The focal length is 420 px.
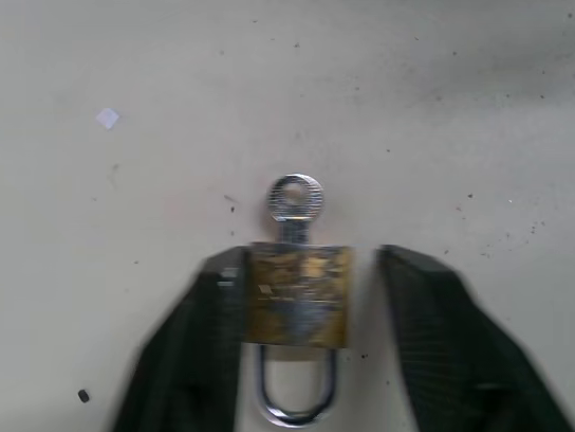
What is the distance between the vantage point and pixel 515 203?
0.103m

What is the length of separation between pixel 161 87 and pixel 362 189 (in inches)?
2.40

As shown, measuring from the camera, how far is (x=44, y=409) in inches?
4.04

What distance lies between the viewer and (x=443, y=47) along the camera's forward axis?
11.0 cm

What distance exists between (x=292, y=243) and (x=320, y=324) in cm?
2.2

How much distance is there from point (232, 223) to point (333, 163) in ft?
0.098

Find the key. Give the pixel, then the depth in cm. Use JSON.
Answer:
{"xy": [296, 199], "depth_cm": 10.4}

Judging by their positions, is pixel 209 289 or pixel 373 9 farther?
pixel 373 9

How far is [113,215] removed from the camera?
0.111 metres

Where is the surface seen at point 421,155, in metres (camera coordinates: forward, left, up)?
(0.107, -0.034, 0.015)

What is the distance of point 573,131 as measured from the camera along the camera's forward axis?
0.105 metres

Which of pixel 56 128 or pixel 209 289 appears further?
pixel 56 128

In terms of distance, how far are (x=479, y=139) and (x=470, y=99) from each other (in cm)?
1.1

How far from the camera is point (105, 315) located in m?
0.105

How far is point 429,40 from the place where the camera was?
111 millimetres

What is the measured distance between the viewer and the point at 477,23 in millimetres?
110

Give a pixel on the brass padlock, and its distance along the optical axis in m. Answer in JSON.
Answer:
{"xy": [297, 295], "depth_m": 0.102}

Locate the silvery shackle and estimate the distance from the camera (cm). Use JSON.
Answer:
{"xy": [297, 391], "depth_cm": 9.7}

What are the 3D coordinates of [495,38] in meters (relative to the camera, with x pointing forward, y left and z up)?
(0.110, -0.054, 0.046)
